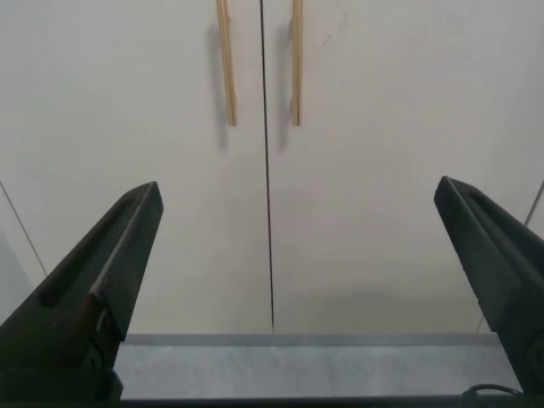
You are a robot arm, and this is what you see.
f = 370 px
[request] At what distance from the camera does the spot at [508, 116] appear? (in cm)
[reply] Roughly 45.5cm.
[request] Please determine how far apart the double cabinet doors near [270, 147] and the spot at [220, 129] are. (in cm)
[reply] That's roughly 6.8cm.
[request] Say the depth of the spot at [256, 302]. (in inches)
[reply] About 25.6in.
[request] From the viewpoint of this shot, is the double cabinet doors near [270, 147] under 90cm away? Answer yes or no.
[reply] Yes
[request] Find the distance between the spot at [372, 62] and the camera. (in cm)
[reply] I'd say 42.1cm.
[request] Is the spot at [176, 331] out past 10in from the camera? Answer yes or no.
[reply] Yes
